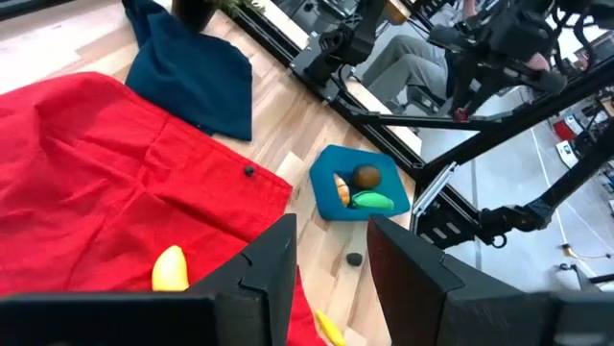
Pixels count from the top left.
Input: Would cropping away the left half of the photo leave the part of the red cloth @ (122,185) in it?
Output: No.
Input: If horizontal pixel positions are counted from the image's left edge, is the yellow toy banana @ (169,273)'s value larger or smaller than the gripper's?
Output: Smaller.
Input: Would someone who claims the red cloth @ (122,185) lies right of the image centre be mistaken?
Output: Yes.
